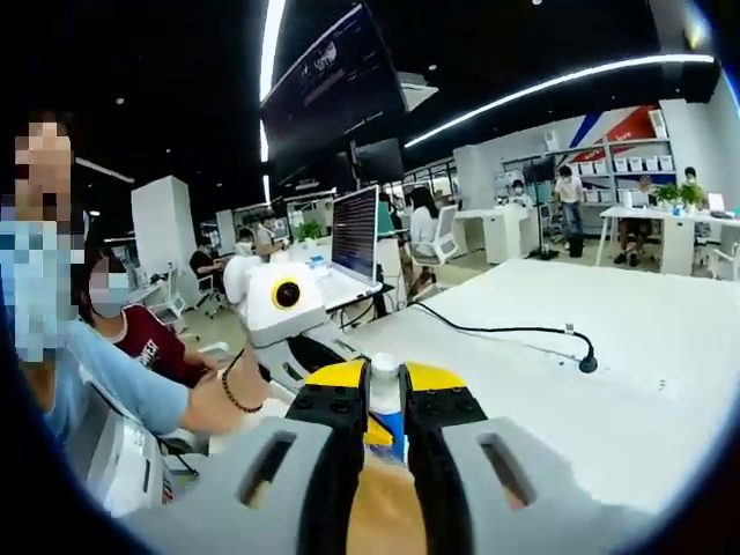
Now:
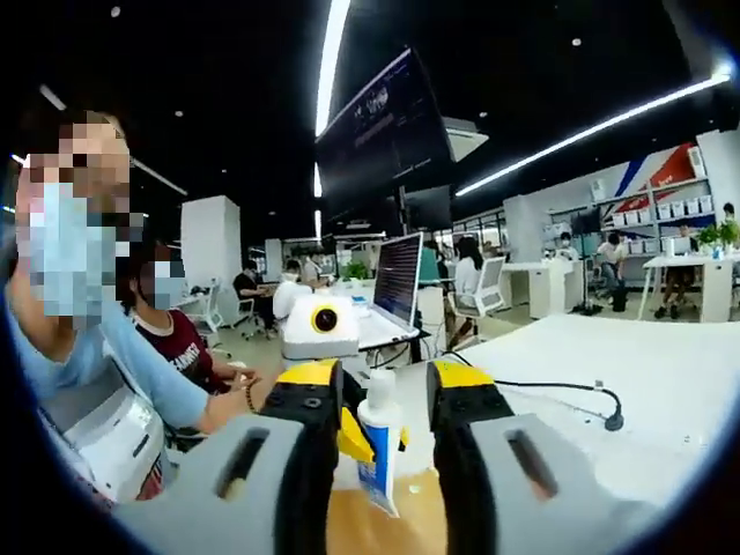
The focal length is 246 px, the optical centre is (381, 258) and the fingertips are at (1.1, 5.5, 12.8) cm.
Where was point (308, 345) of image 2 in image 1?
[273, 326]
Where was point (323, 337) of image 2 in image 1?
[286, 313]
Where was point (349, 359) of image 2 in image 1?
[319, 328]
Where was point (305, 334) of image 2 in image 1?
[268, 314]
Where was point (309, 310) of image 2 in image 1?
[268, 287]
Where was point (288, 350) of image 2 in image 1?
[254, 337]
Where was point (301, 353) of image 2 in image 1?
[268, 337]
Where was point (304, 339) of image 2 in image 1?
[268, 320]
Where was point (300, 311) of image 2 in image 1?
[258, 289]
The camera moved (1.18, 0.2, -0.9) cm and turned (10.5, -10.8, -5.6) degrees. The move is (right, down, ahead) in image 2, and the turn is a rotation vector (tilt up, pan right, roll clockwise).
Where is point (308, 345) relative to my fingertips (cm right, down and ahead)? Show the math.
In image 1: (273, 326)
Lens distortion: too large to triangulate
Depth ≈ 21.2 cm
Right of the camera ≈ -6.8 cm
Down from the camera ≈ 8.1 cm
Offset = (right, down, depth) - fingertips = (-6.8, 8.1, 21.2) - (1.1, 5.5, 12.8) = (-7.9, 2.6, 8.4) cm
Is that point where the fingertips would close? no
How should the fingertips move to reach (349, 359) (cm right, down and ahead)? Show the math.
In image 1: (319, 328)
Lens distortion: too large to triangulate
Depth ≈ 23.3 cm
Right of the camera ≈ -3.2 cm
Down from the camera ≈ 10.2 cm
Offset = (right, down, depth) - fingertips = (-3.2, 10.2, 23.3) - (1.1, 5.5, 12.8) = (-4.3, 4.7, 10.5) cm
Is that point where the fingertips would close? no
